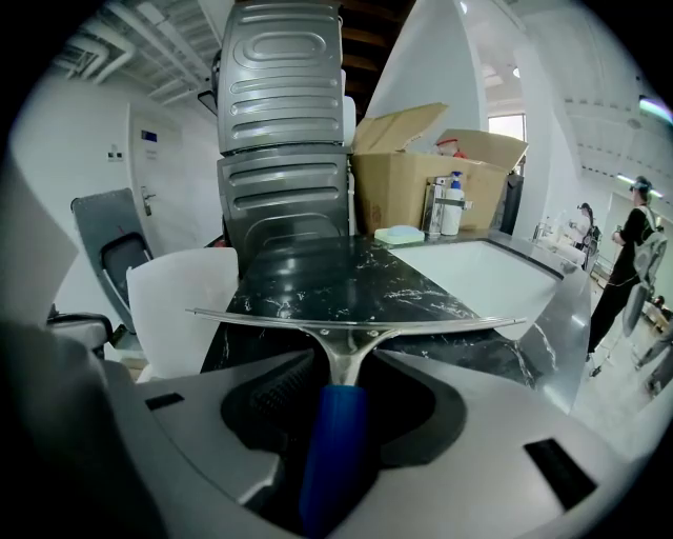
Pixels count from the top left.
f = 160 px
Relative to the camera, the black counter at pixel (315, 277) sits at a depth of 219 millimeters.
Relative to the camera, the surface at (210, 212) sits at a depth of 2350 millimeters.
Relative to the camera, the surface at (253, 228) sits at a depth of 613 millimeters.
Relative to the camera, the surface at (277, 194) sits at a depth of 575 millimeters.
Relative to the camera, the surface at (386, 203) sits at a depth of 545 millimeters.
Relative to the camera, the surface at (277, 277) sits at a depth of 223 millimeters.
Between the surface at (277, 277) and the surface at (277, 194), the distance is 497 millimeters.
The scene depth at the surface at (472, 248) is 399 millimeters.
